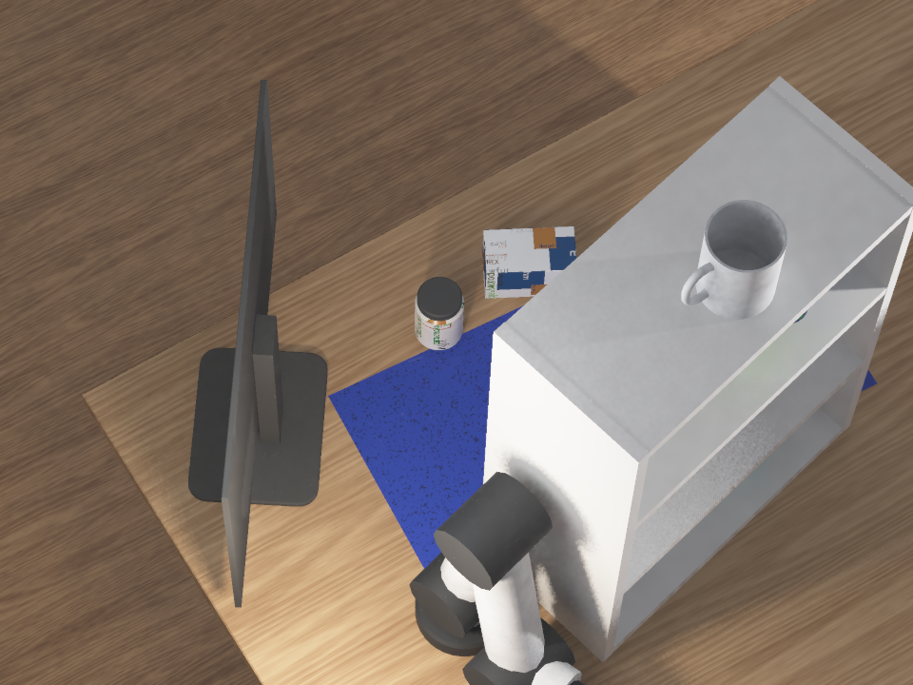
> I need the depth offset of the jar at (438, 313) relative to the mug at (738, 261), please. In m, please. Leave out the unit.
0.56
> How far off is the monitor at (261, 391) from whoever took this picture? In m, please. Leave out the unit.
3.89
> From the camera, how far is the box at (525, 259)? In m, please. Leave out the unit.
4.09
